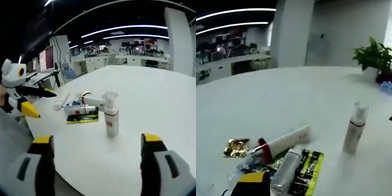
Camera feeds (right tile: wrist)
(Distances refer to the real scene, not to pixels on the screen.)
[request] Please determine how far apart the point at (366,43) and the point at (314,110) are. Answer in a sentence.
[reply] The distance separating the point at (366,43) and the point at (314,110) is roughly 244.1 centimeters.
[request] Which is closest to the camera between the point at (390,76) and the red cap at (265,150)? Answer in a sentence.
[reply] Of the point at (390,76) and the red cap at (265,150), the camera is closer to the red cap at (265,150).
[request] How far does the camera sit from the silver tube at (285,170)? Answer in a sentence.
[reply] In camera coordinates, the silver tube at (285,170) has a depth of 18.3 centimeters.
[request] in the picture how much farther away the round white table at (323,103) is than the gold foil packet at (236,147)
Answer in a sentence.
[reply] Along the viewing axis, the round white table at (323,103) lies beyond the gold foil packet at (236,147) by 21.8 centimeters.
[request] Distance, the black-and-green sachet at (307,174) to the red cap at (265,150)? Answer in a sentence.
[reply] From the black-and-green sachet at (307,174) to the red cap at (265,150) it is 9.4 centimeters.
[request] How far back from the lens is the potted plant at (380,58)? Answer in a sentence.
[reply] Seen from the camera, the potted plant at (380,58) lies at a depth of 80.6 centimeters.
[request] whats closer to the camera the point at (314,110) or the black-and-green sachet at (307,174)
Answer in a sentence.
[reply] In this photo, of the point at (314,110) and the black-and-green sachet at (307,174), the one closer to the camera is the black-and-green sachet at (307,174).
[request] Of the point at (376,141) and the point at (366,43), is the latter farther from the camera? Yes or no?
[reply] yes
